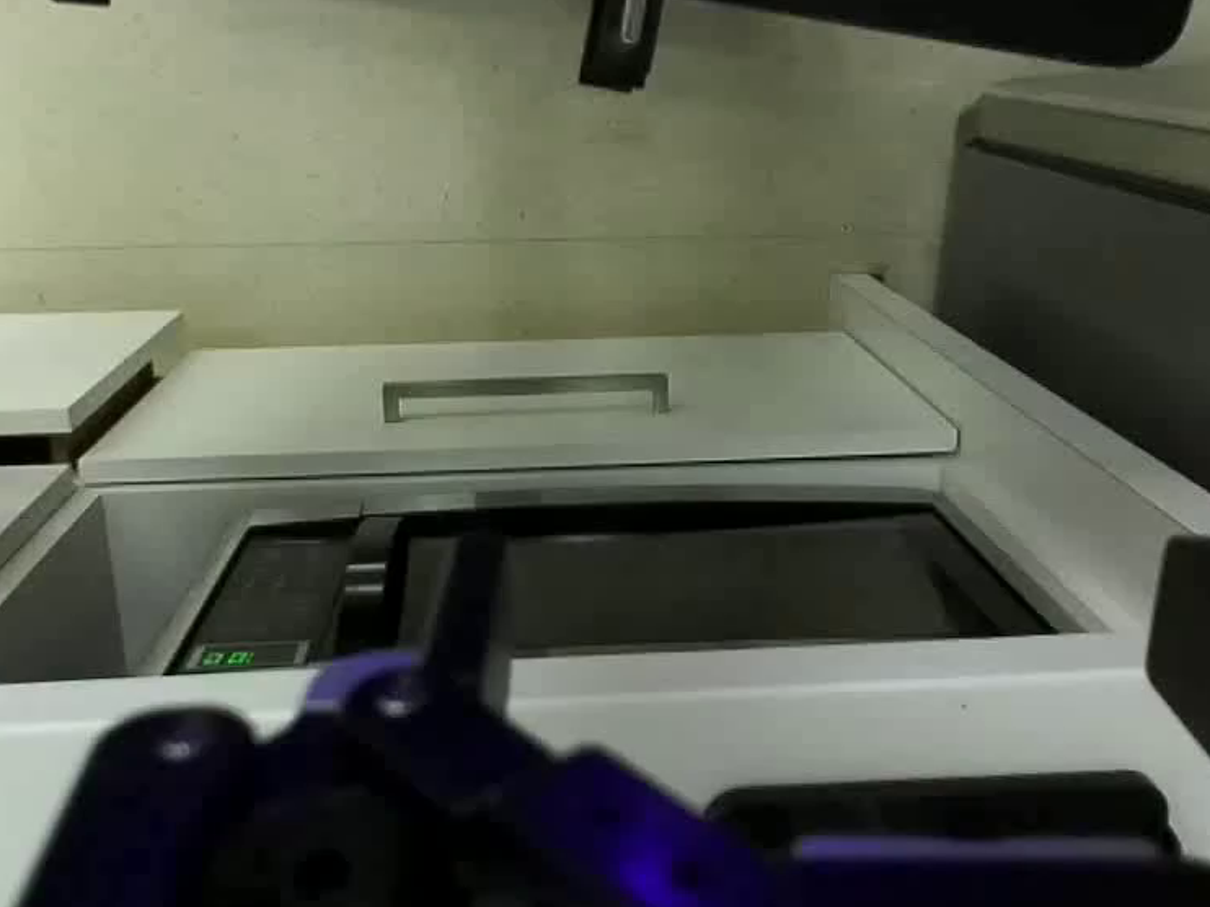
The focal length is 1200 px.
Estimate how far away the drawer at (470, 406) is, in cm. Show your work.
True span ≈ 67.3 cm
Edges: (124, 418), (913, 392)
Span in the image = √((913 − 124)² + (418 − 392)²) = 789 px
Depth = focal length × true span ÷ span in the image = 1200 × 67.3 ÷ 789 = 102.4 cm
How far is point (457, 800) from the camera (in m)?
0.097
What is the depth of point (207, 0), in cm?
117.0
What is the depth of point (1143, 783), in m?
0.546
